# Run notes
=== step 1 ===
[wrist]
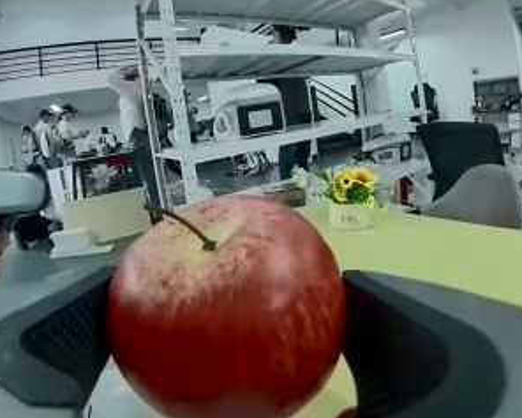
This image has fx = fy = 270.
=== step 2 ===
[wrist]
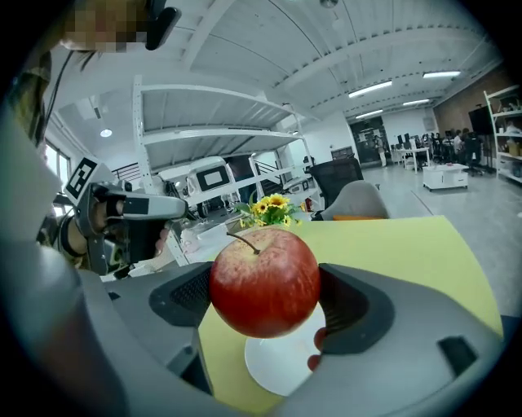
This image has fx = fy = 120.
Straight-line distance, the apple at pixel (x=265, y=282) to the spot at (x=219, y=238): 3.3 ft.
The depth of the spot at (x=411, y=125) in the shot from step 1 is 16.2 ft.
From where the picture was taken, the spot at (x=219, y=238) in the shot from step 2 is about 3.2 ft away.
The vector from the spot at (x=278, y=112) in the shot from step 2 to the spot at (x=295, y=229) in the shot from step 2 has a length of 5.7 ft.
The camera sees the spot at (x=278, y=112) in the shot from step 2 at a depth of 4.9 ft.
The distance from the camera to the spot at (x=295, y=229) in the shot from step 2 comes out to 1.6 ft.
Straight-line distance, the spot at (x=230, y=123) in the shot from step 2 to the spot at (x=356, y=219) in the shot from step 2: 5.9 ft.
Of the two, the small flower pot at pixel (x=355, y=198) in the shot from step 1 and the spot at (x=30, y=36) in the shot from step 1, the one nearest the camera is the small flower pot at pixel (x=355, y=198) in the shot from step 1.
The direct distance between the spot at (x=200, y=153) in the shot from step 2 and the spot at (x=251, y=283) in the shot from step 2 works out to 4.4 ft.
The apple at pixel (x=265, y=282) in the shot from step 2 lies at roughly 0.2 ft from the camera.
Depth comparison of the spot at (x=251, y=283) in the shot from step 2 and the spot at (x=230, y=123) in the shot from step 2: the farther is the spot at (x=230, y=123) in the shot from step 2.
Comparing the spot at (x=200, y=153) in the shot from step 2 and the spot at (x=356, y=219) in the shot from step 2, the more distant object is the spot at (x=200, y=153) in the shot from step 2.
